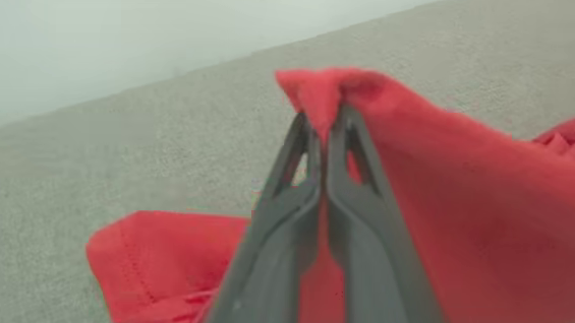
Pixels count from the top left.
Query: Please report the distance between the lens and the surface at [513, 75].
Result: I'd say 36.7 centimetres.
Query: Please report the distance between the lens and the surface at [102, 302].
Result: I'd say 23.8 centimetres.
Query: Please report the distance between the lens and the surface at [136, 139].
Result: I'd say 34.0 centimetres.
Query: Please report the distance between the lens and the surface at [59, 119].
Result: I'd say 38.2 centimetres.
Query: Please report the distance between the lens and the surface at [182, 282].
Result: I'd say 22.0 centimetres.
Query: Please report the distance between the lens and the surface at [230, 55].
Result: I'd say 59.5 centimetres.
